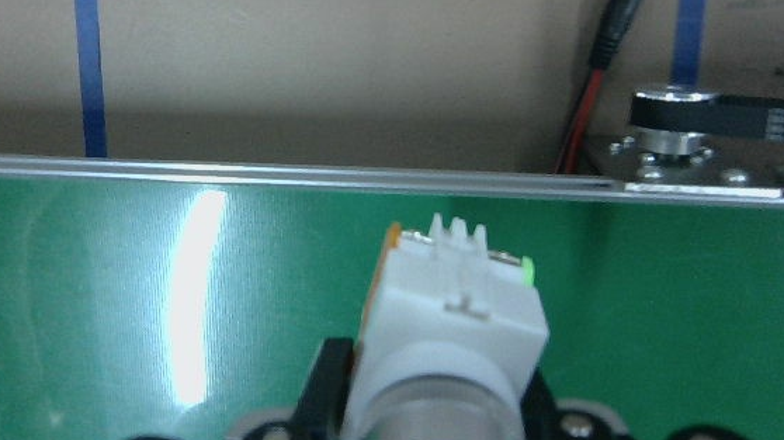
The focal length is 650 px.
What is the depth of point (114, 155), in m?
0.281
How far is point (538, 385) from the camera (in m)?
0.130
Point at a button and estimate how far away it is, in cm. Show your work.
Pixel: (455, 335)
Edge pixels: (358, 335), (538, 363)
Apparent size = sqrt((538 - 358)^2 + (363 - 335)^2) = 182 px
Real size ≈ 3.7 cm
Distance = focal length * real size / apparent size = 650 * 3.7 / 182 = 13.2 cm
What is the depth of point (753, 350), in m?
0.201
